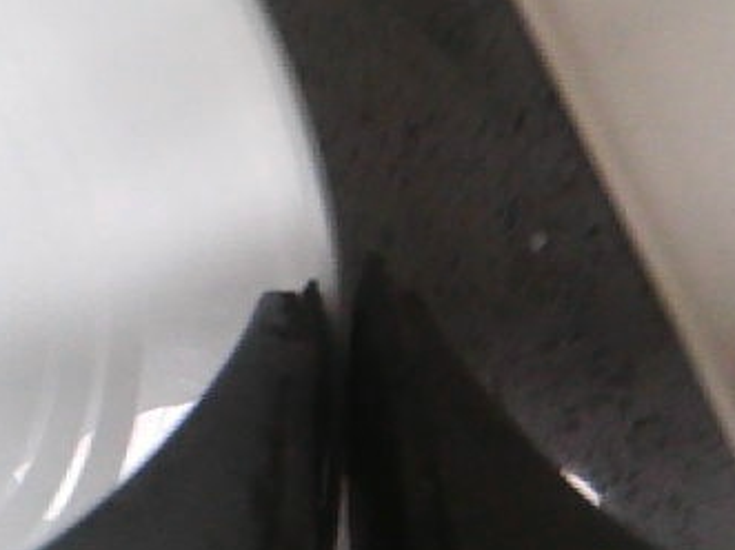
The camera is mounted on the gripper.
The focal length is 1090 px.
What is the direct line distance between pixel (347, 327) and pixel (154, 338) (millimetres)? 44 mm.
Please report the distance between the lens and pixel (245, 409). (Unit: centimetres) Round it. 9 cm.
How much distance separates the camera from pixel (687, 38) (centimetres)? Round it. 20 cm.
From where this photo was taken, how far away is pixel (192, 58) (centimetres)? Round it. 15 cm.
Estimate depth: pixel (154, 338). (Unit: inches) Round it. 6 in.
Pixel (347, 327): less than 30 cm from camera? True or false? True.
